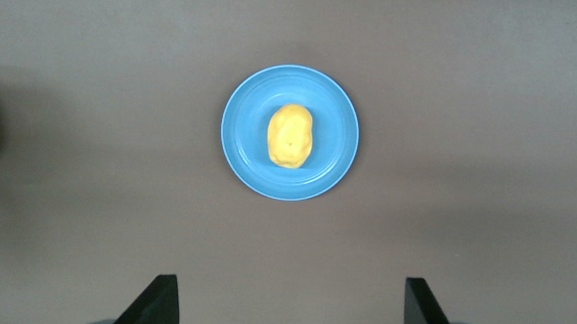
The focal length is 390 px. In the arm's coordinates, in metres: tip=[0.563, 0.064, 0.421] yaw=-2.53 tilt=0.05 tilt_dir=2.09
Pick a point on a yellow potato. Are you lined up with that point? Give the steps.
Yellow potato: at (290, 123)
Spot straight below the gripper: (311, 144)
Offset right in the image ≈ -0.027 m
Offset up in the image ≈ 0.031 m
Image right, in the arm's axes = (cos(yaw), sin(yaw)) = (cos(-2.53), sin(-2.53)) = (-0.819, -0.574)
Image up, in the arm's axes = (-sin(yaw), cos(yaw)) = (0.574, -0.819)
Move = offset right × image right + offset up × image up = -0.027 × (-0.819, -0.574) + 0.031 × (0.574, -0.819) = (0.040, -0.010) m
New position = tip + move = (0.563, 0.064) + (0.040, -0.010) = (0.603, 0.054) m
Length of the move = √(0.040² + (-0.010)²) = 0.041 m
Lined up (within 0.02 m)? 0.041 ≥ 0.02, so no
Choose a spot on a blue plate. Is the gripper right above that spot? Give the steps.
Blue plate: at (282, 84)
Spot straight below the gripper: (311, 144)
Offset right in the image ≈ -0.042 m
Offset up in the image ≈ 0.083 m
Image right, in the arm's axes = (cos(yaw), sin(yaw)) = (cos(-2.53), sin(-2.53)) = (-0.819, -0.574)
Image up, in the arm's axes = (-sin(yaw), cos(yaw)) = (0.574, -0.819)
Move = offset right × image right + offset up × image up = -0.042 × (-0.819, -0.574) + 0.083 × (0.574, -0.819) = (0.082, -0.044) m
New position = tip + move = (0.563, 0.064) + (0.082, -0.044) = (0.645, 0.020) m
Length of the move = √(0.082² + (-0.044)²) = 0.093 m
Lined up (within 0.02 m)? 0.093 ≥ 0.02, so no
